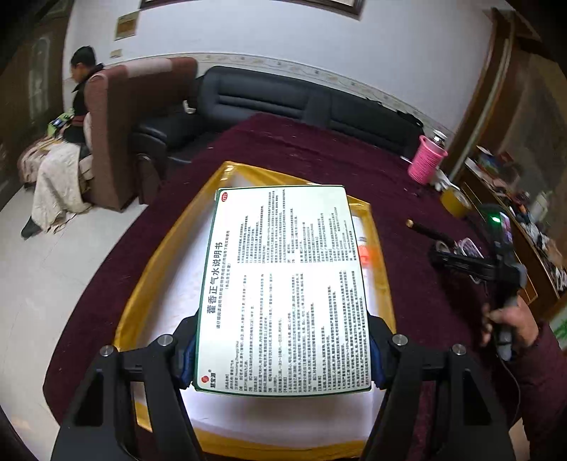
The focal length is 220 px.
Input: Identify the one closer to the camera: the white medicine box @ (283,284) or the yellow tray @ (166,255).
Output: the white medicine box
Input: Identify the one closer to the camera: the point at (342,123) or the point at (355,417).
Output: the point at (355,417)
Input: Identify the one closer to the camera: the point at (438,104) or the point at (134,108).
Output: the point at (134,108)
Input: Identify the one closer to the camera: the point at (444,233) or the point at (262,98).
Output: the point at (444,233)
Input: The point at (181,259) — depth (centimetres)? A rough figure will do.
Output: 21 centimeters
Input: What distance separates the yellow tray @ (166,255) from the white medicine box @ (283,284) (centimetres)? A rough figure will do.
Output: 14 centimeters
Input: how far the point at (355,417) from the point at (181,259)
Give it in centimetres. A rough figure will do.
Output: 23 centimeters
